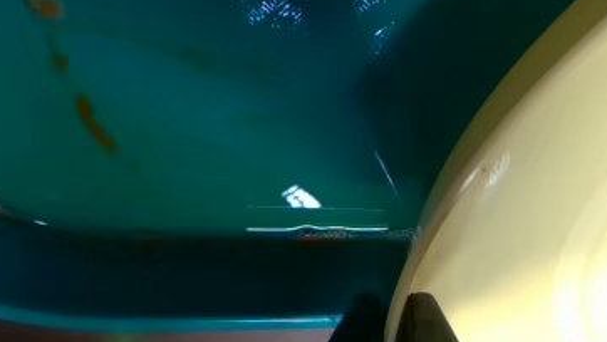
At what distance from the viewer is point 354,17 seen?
7.8cm

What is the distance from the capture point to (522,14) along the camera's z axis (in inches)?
3.03

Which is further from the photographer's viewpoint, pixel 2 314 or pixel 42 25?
pixel 2 314

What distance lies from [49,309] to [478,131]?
0.088 metres

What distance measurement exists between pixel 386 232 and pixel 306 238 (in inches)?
0.68

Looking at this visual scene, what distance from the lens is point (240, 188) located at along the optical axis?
107 mm

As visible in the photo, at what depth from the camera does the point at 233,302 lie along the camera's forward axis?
117 mm

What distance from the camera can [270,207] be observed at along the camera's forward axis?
111 mm

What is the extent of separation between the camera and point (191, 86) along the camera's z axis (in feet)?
0.294

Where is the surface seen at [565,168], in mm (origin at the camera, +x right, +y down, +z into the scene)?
(44, 0, 86)

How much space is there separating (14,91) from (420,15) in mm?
64

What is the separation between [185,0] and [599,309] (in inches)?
3.99

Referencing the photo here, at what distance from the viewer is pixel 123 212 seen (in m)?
0.114

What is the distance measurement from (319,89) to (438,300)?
0.158 ft

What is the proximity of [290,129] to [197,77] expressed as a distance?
1.8 cm

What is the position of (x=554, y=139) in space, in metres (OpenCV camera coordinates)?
(0.040, -0.005, 0.082)

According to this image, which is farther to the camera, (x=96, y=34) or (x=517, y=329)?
(x=517, y=329)

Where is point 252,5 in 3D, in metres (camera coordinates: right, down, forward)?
(-0.007, -0.024, 0.078)

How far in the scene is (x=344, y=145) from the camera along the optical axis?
0.098 metres

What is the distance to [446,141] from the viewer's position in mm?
95

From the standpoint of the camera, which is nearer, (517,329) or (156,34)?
(156,34)
